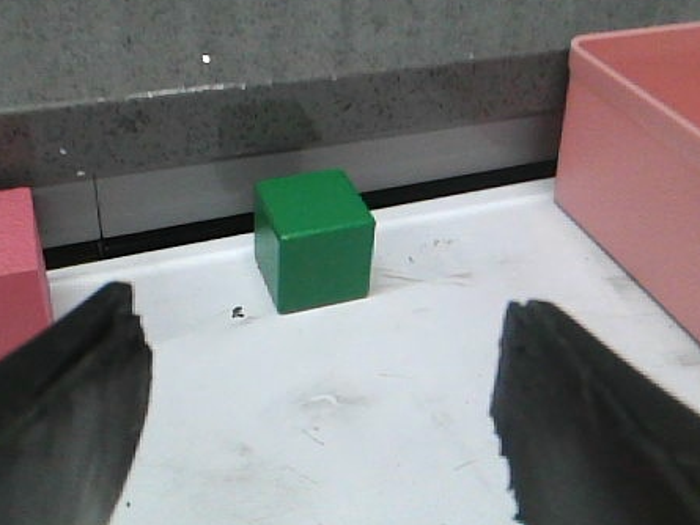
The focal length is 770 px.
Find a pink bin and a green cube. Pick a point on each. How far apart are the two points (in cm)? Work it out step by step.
Pink bin: pixel (699, 170), depth ≈ 35.0 cm
Green cube: pixel (313, 219), depth ≈ 36.7 cm
Offset in the image plane ≈ 17.6 cm
Depth offset = 36.7 − 35.0 = 1.7 cm
Straight-line distance = √(offset in the image plane² + depth offset²) = √(17.6² + 1.7²) = 17.7 cm
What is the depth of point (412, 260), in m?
0.422
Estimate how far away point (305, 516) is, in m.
0.293
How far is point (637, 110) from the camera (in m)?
0.381
